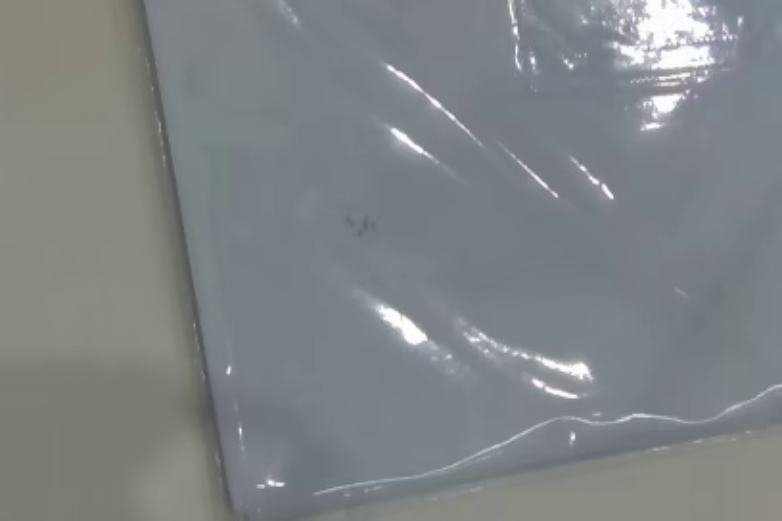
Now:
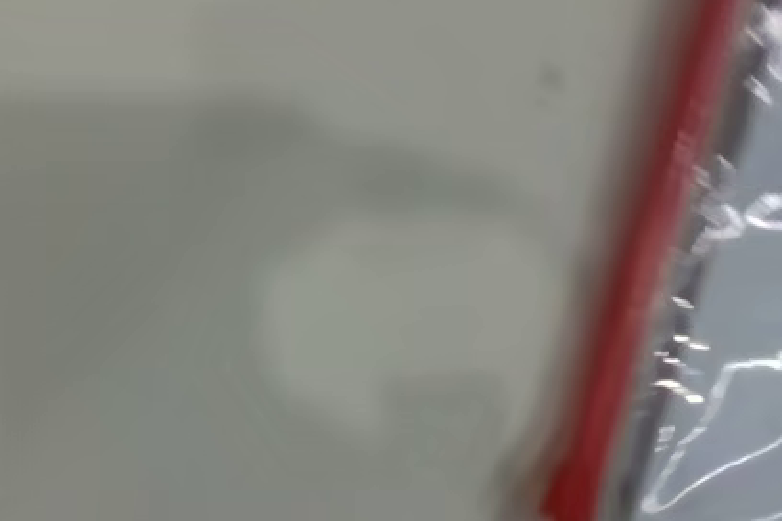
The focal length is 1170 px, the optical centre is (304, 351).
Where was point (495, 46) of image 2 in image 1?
[229, 235]
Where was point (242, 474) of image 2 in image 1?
[0, 470]
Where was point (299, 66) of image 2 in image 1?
[101, 218]
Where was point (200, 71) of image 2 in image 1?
[36, 207]
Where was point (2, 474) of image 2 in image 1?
out of view
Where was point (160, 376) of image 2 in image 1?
out of view
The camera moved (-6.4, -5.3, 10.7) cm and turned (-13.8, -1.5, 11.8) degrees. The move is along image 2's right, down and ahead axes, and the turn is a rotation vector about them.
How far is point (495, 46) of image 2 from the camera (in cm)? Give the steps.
Same point in image 1: (229, 235)
Lens distortion: small
Without the rotation = (229, 235) rotated by (13.8, 1.5, -11.8) degrees = (203, -44)
Disparity in x = 203 − 495 = -292 px
Pixels from centre = 203 − 304 = -101 px
Depth = (focal length × move right − pixels from centre × move ahead) ÷ disparity = (1170 × (-6.4) − (-101) × 10.7) ÷ (-292) = (-7488 − (-1080.7)) ÷ (-292) = -6407.3 ÷ (-292) = 21.9 cm
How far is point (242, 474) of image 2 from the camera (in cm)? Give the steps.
Same point in image 1: (0, 470)
Lens distortion: small
Without the rotation = (0, 470) rotated by (13.8, 1.5, -11.8) degrees = (34, 245)
Disparity in y = 245 − 474 = -229 px
Pixels from centre = 245 − 351 = -106 px
Depth = (focal length × move down − pixels from centre × move ahead) ÷ disparity = (1170 × (-5.3) − (-106) × 10.7) ÷ (-229) = (-6201 − (-1134.2)) ÷ (-229) = -5066.8 ÷ (-229) = 22.1 cm
